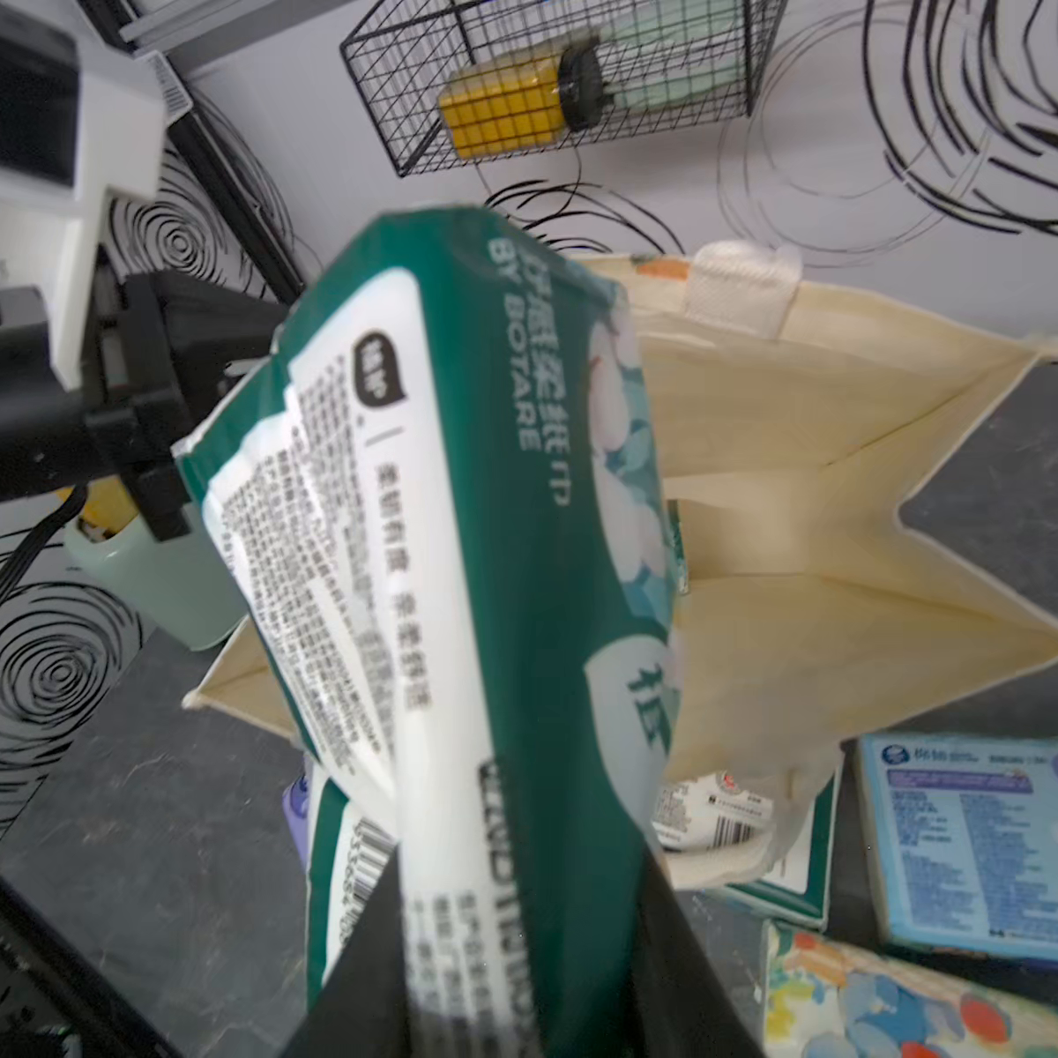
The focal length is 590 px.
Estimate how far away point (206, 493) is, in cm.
11.0
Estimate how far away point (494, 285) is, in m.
0.067
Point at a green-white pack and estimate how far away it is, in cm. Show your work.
Position in the image: (421, 475)
Edges: (347, 247), (630, 944)
Size in pixels = √((630 − 347)² + (944 − 247)²) = 752 px
True size ≈ 8.0 cm
Depth = focal length × true size / size in pixels = 590 × 8.0 / 752 = 6.3 cm
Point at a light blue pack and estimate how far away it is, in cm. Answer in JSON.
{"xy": [1039, 850], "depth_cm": 29.1}
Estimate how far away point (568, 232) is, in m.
0.657
